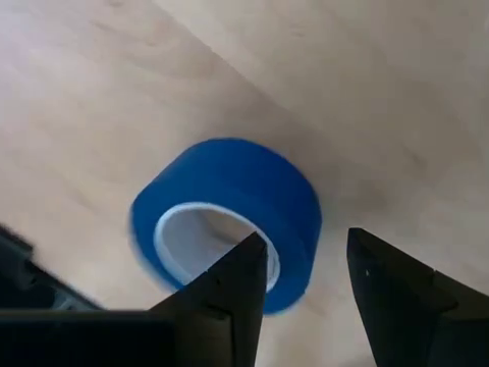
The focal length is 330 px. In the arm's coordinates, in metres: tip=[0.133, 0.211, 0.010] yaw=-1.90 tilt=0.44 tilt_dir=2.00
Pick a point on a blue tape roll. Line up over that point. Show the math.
Blue tape roll: pixel (226, 173)
Spot straight below the gripper: (306, 242)
Error right in the image ≈ -0.024 m
Error up in the image ≈ 0.026 m
Image right, in the arm's axes = (cos(yaw), sin(yaw)) = (cos(-1.90), sin(-1.90)) = (-0.323, -0.946)
Image up, in the arm's axes = (-sin(yaw), cos(yaw)) = (0.946, -0.323)
Move = error right × image right + error up × image up = -0.024 × (-0.323, -0.946) + 0.026 × (0.946, -0.323) = (0.032, 0.014) m
New position = tip + move = (0.133, 0.211) + (0.032, 0.014) = (0.165, 0.225) m
Length of the move = √(0.032² + 0.014²) = 0.035 m
Already lined up (within 0.02 m)? 0.035 ≥ 0.02, so no
